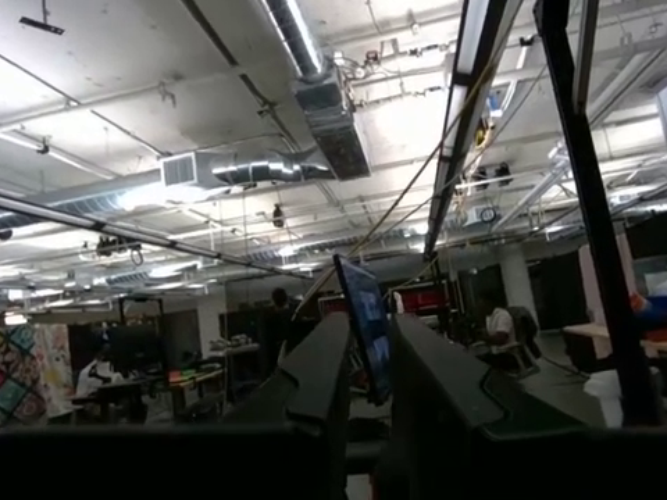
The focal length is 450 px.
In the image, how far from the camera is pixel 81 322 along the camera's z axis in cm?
516.4

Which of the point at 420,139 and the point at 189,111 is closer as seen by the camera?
the point at 189,111

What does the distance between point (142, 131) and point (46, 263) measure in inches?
111.23

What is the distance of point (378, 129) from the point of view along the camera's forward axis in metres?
3.915

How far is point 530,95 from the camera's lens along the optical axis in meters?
3.727

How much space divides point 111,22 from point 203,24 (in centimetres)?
50.4

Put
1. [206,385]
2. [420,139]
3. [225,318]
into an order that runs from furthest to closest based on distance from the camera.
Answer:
1. [225,318]
2. [206,385]
3. [420,139]

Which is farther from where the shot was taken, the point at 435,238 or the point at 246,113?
the point at 435,238

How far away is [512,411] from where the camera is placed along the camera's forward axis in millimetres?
61

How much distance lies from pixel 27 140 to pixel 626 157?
18.960ft

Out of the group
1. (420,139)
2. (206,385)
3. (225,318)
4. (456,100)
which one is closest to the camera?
(456,100)

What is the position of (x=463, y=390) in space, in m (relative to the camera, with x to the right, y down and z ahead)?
(0.020, 0.021, 0.068)

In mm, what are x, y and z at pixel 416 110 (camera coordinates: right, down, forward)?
(669, -1131, 3659)

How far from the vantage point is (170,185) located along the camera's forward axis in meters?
3.731

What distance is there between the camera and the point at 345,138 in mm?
3405

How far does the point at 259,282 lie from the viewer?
5.532 metres

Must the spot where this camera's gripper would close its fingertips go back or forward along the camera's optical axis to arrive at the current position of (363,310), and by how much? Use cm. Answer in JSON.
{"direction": "forward", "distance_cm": 122.1}

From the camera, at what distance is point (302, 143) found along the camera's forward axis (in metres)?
4.176

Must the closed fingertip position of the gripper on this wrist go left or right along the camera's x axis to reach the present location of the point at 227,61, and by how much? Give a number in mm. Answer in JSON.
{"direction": "left", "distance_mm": 709}

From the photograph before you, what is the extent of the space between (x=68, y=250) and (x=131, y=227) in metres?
1.269

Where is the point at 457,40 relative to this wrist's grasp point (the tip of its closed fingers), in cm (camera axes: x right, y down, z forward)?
(51.9, -90.8, 180.5)

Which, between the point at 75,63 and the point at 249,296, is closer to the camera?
the point at 75,63

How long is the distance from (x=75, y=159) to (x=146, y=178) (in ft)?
2.108

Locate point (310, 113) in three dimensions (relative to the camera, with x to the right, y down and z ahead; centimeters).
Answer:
(-15.4, -91.7, 302.5)

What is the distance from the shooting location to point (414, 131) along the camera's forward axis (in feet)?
13.097

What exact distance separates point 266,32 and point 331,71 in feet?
1.539

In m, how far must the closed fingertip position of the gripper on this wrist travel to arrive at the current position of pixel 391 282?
5.270
